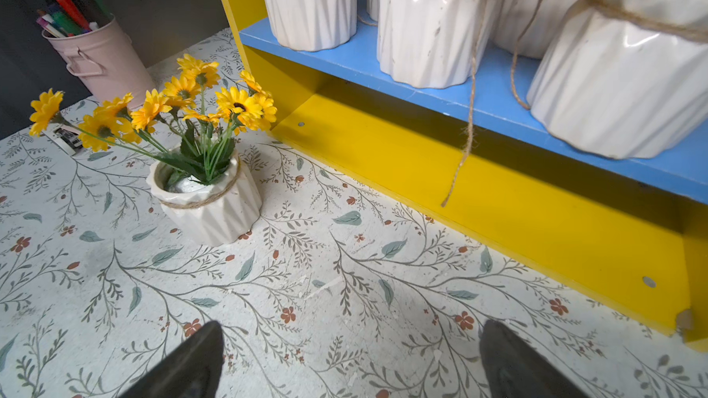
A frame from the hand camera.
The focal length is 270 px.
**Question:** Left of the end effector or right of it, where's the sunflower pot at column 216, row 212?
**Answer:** left

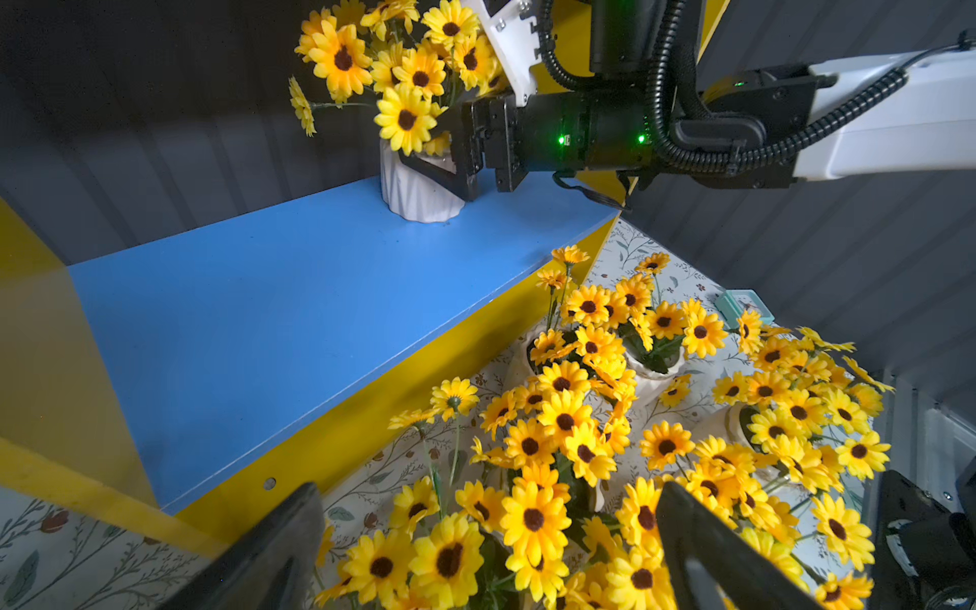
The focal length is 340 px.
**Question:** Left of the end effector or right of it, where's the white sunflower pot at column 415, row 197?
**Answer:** left

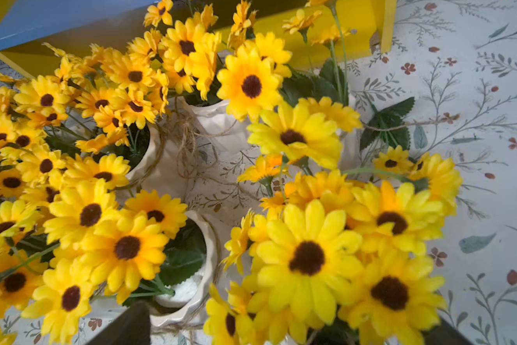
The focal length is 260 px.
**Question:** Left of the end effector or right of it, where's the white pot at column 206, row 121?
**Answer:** left

